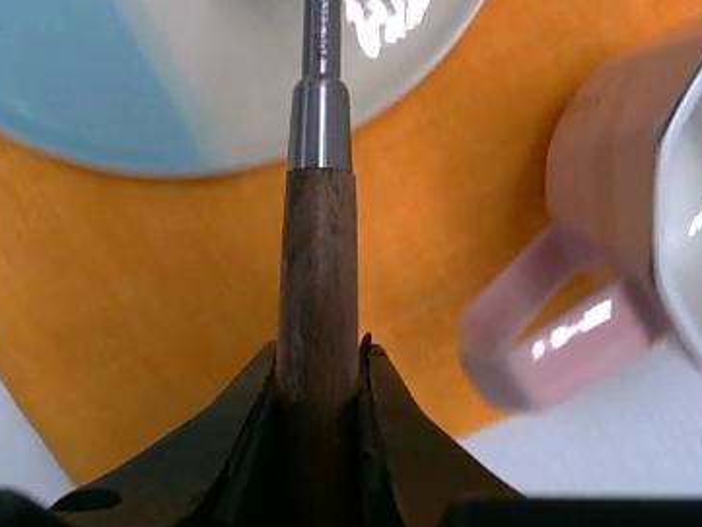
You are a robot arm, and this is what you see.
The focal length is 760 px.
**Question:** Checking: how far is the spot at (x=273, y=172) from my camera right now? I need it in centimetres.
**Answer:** 23.1 centimetres

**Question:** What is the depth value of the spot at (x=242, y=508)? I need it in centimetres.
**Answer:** 8.0 centimetres

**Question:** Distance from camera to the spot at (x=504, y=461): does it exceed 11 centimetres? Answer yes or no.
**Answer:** Yes

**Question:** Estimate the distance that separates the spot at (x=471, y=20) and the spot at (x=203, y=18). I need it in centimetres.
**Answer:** 7.8 centimetres

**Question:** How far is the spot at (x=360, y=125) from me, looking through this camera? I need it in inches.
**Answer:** 8.8 inches

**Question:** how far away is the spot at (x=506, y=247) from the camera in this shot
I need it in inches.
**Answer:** 9.3 inches

